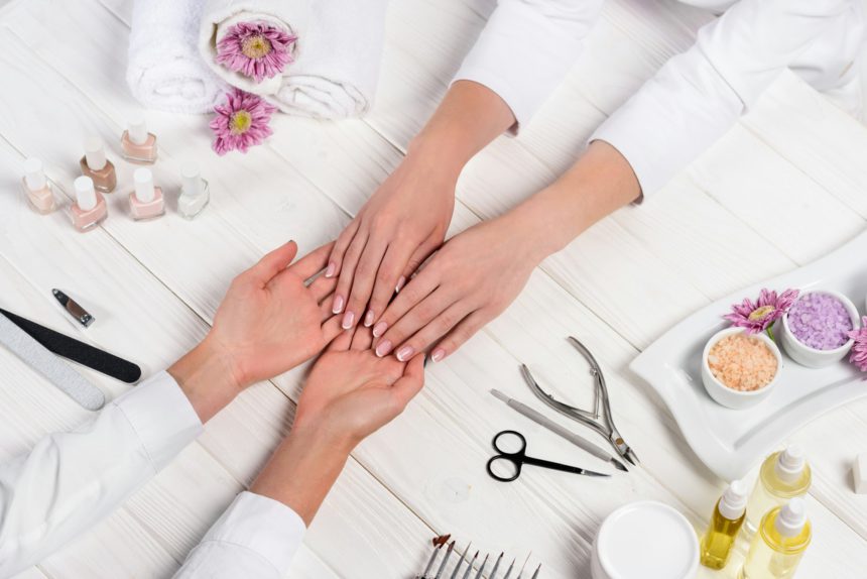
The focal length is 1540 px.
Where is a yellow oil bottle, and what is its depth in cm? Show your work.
Position in the image: (724, 526)
Edges: (710, 567), (741, 480)
Size in the image = sqrt((741 - 710)^2 + (567 - 480)^2) = 92 px
Actual size: about 7.1 cm
Depth = focal length * actual size / size in the image = 1540 * 7.1 / 92 = 118.8 cm
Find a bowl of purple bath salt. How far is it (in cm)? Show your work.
Position in the image: (819, 328)
Edges: (792, 359), (845, 296)
Size in the image = sqrt((845 - 792)^2 + (359 - 296)^2) = 82 px
Actual size: about 6.8 cm
Depth = focal length * actual size / size in the image = 1540 * 6.8 / 82 = 127.7 cm
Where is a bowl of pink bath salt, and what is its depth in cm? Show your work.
Position in the image: (740, 367)
Edges: (705, 384), (778, 348)
Size in the image = sqrt((778 - 705)^2 + (384 - 348)^2) = 81 px
Actual size: about 6.7 cm
Depth = focal length * actual size / size in the image = 1540 * 6.7 / 81 = 127.4 cm
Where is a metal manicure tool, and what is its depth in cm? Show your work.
Position in the image: (586, 415)
Edges: (524, 364), (637, 464)
Size in the image = sqrt((637 - 524)^2 + (464 - 364)^2) = 151 px
Actual size: about 12.3 cm
Depth = focal length * actual size / size in the image = 1540 * 12.3 / 151 = 125.4 cm
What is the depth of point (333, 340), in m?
1.280
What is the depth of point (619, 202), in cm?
136.2
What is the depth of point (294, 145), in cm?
138.9
